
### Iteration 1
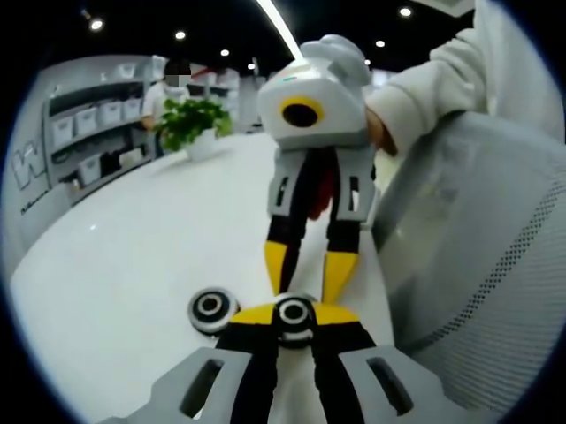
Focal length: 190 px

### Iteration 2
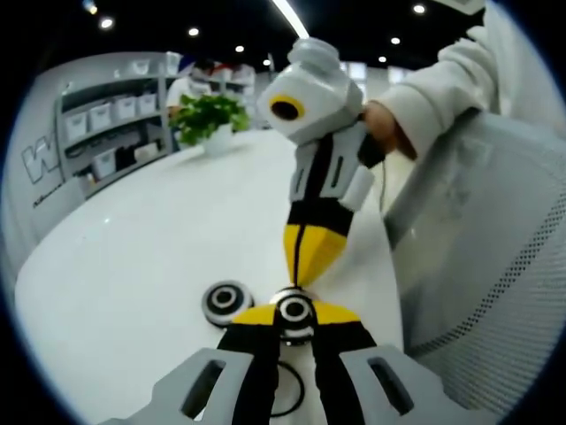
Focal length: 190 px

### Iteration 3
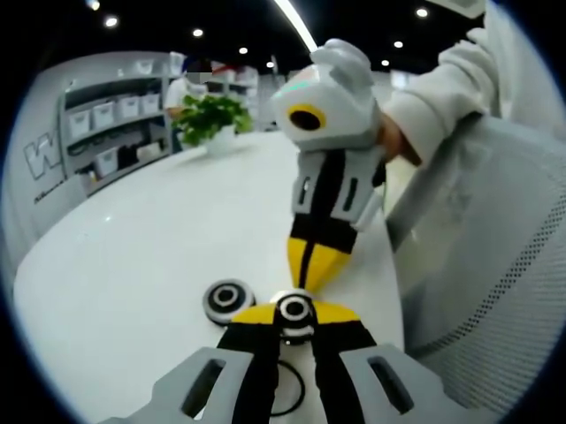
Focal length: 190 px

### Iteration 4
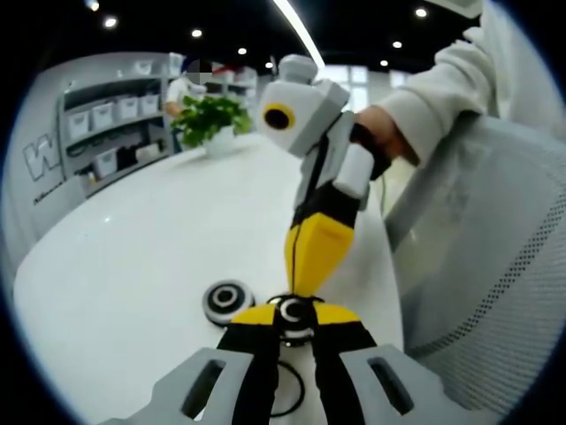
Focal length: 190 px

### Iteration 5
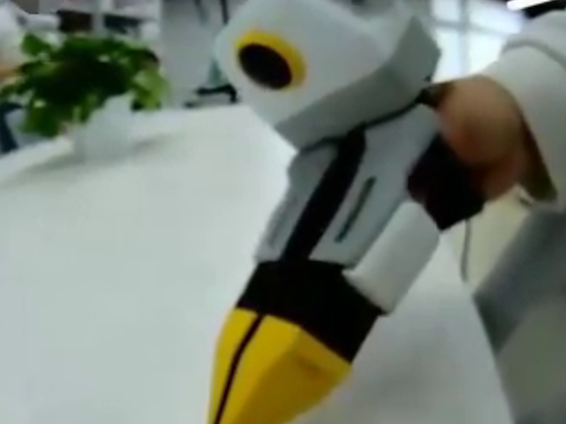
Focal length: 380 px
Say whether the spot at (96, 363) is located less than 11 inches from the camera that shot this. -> yes
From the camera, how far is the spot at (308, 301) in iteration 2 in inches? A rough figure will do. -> 5
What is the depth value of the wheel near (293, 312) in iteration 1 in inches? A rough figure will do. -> 5
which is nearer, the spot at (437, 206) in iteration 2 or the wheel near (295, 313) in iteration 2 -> wheel near (295, 313) in iteration 2
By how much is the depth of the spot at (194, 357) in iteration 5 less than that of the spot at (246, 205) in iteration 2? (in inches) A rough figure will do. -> 5
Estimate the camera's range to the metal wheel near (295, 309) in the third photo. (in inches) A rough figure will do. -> 5
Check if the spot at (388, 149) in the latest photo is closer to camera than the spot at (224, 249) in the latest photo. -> yes
